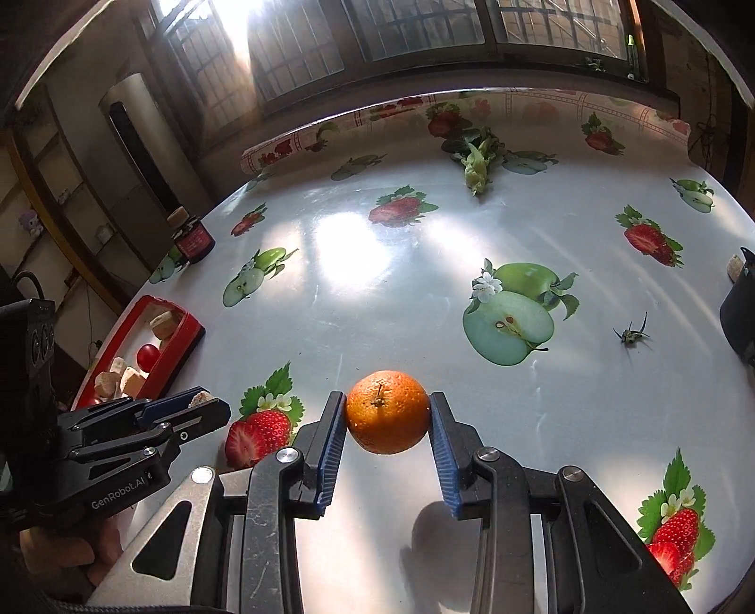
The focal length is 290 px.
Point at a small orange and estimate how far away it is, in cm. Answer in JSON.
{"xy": [387, 421], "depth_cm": 10.4}
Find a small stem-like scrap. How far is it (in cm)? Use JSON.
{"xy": [630, 333], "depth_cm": 14.0}
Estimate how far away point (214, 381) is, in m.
0.219
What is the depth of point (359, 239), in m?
0.280
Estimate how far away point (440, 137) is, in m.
0.404
